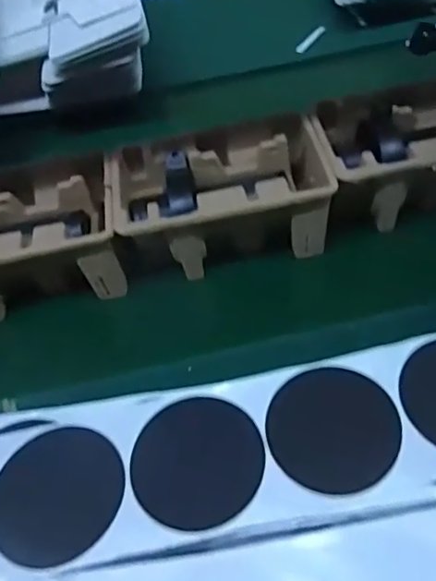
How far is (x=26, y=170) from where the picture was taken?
0.632 metres

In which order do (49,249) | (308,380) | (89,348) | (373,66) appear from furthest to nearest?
(373,66)
(89,348)
(49,249)
(308,380)

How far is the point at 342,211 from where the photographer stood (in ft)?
2.146

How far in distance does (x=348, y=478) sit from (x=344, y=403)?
0.174 feet

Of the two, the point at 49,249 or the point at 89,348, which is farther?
the point at 89,348

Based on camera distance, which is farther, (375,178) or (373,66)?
(373,66)

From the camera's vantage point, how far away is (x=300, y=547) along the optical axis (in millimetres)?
364

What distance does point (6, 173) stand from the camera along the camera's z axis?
626 millimetres

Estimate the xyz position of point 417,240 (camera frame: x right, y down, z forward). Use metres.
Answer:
(0.251, -0.064, 0.678)

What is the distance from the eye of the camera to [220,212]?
1.764 feet

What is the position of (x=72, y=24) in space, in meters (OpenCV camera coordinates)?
(-0.223, -0.411, 0.832)

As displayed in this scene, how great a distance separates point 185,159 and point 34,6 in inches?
21.08

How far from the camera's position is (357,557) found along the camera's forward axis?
35.8 cm

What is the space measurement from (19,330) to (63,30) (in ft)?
1.579

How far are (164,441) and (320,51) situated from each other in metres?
0.707

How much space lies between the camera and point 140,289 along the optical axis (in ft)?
2.258

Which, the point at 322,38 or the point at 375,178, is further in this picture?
the point at 322,38

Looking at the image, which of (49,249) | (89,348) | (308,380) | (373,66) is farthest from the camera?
(373,66)

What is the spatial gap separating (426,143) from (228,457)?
1.206 feet

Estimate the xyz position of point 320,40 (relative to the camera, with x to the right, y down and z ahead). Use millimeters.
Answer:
(173, -420, 888)

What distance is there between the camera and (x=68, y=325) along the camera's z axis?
672 mm

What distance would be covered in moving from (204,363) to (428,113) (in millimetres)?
385

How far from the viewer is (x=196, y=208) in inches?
21.72
